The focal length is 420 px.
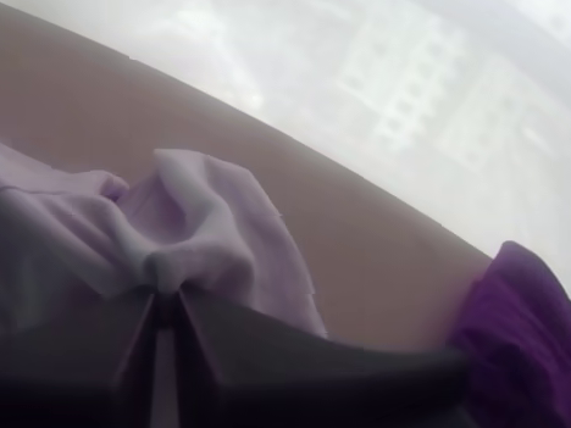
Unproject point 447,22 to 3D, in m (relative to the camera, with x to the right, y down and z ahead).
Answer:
(0.228, -0.239, 0.484)

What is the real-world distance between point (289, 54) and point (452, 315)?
1.368ft

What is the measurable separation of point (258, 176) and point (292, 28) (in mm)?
304

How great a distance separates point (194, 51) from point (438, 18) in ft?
1.227

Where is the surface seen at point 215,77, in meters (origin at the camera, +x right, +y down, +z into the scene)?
(-0.105, -0.215, 0.629)

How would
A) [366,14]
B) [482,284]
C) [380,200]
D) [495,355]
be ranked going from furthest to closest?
[366,14] → [380,200] → [482,284] → [495,355]

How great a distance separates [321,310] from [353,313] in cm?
2.7

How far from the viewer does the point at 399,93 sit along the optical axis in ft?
1.848

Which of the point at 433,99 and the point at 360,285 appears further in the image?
the point at 433,99

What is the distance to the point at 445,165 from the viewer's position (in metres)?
0.598

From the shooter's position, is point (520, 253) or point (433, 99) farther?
point (433, 99)

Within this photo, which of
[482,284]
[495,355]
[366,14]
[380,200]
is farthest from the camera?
[366,14]

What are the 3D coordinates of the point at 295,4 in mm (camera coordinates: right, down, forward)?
(28, -286, 531)

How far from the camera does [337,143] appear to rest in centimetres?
63.6

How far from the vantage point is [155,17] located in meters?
0.593

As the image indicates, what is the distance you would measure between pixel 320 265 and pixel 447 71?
14.28 inches

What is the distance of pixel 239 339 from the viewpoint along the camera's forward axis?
0.199 ft

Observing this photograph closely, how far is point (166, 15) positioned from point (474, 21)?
45.9 cm

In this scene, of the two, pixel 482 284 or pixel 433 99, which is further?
pixel 433 99

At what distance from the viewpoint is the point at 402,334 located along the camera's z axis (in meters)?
0.309

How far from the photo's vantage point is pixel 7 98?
307mm

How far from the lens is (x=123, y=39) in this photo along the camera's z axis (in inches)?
24.86

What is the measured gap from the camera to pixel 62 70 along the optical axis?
355 mm
